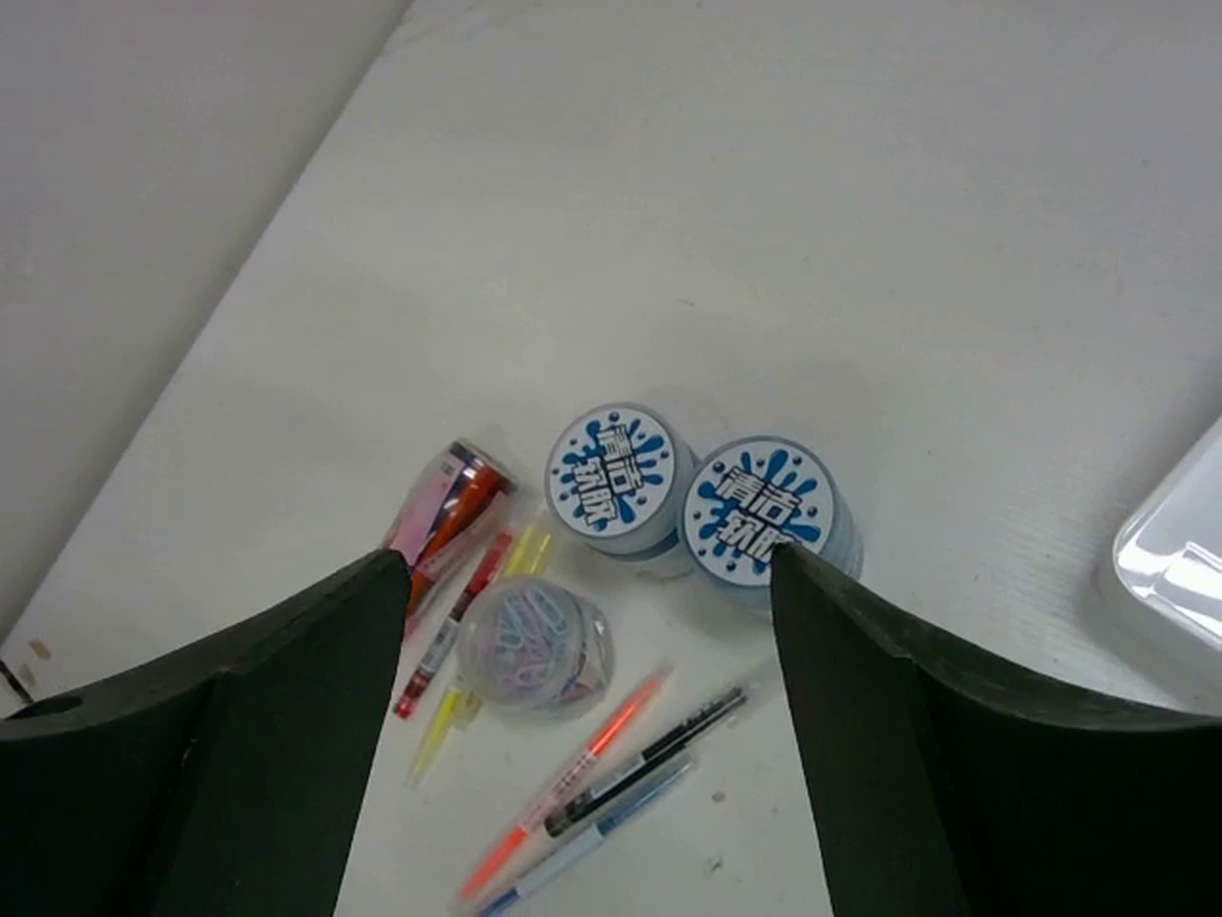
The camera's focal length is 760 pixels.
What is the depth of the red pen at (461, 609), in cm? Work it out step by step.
Actual span ≈ 11.3 cm
Endpoints: (399, 716), (509, 530)
Span in pixels = sqrt((509 - 399)^2 + (716 - 530)^2) = 216 px
Depth = focal length * actual span / span in pixels = 760 * 11.3 / 216 = 39.8 cm
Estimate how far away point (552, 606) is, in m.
0.336
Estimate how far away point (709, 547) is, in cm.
29.2
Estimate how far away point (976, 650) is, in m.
0.091
